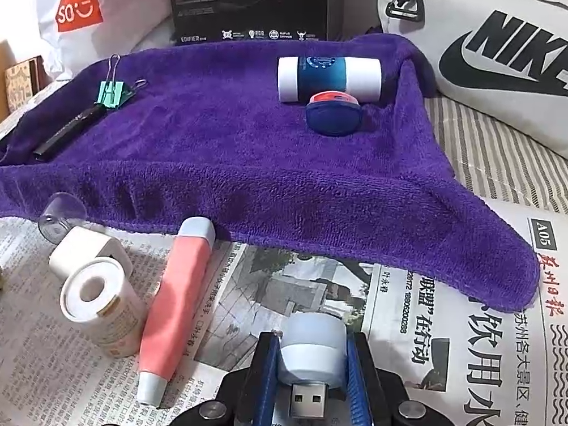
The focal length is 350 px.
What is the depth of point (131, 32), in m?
0.340
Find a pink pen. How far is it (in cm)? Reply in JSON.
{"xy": [175, 306], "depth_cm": 12.8}
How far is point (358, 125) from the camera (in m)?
0.211
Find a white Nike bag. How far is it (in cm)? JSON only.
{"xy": [560, 57], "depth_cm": 17.3}
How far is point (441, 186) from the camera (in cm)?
12.5
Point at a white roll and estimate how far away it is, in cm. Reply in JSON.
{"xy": [102, 301], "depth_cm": 10.7}
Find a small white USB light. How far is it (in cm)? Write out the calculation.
Location: (310, 352)
Edge pixels: (311, 418), (313, 312)
Span in pixels = √((313 - 311)² + (418 - 312)²) = 106 px
Real span ≈ 3.5 cm
Depth = focal length · real span / span in pixels = 350 · 3.5 / 106 = 11.6 cm
